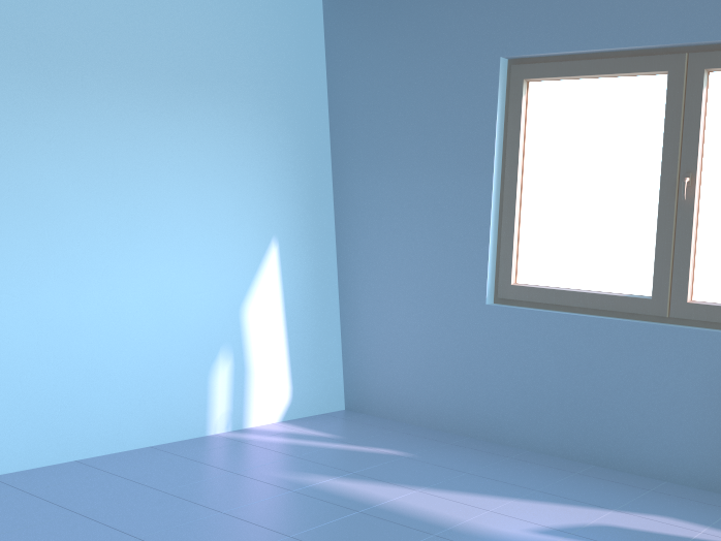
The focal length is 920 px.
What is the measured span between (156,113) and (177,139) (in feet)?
0.54

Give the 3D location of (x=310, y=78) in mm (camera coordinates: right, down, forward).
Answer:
(-287, -1101, 5277)

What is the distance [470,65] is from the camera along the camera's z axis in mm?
4767

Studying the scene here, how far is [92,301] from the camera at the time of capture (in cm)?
407

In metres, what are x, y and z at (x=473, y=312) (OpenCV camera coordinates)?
(0.59, 0.22, 4.78)

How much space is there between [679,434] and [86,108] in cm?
303

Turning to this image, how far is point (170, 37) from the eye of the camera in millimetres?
4497

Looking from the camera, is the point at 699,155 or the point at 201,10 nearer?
the point at 699,155

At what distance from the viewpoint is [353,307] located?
208 inches

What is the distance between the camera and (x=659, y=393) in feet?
13.7

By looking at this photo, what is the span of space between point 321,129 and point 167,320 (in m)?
1.58

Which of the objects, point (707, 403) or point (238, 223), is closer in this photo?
point (707, 403)

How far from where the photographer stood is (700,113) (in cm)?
408

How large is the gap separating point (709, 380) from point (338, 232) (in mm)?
2252

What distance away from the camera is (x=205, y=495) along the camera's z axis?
366cm

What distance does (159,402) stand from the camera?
4.37 metres

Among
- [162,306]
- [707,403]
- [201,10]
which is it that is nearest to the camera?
[707,403]

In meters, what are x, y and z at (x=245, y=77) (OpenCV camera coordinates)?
(-0.61, -1.02, 4.87)

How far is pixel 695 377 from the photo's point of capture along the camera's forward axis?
4.06 m

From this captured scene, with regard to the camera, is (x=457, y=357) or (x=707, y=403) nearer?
(x=707, y=403)

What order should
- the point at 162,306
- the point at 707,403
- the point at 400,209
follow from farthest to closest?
the point at 400,209 → the point at 162,306 → the point at 707,403

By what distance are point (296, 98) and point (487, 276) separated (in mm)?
1493

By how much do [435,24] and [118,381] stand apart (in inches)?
97.1
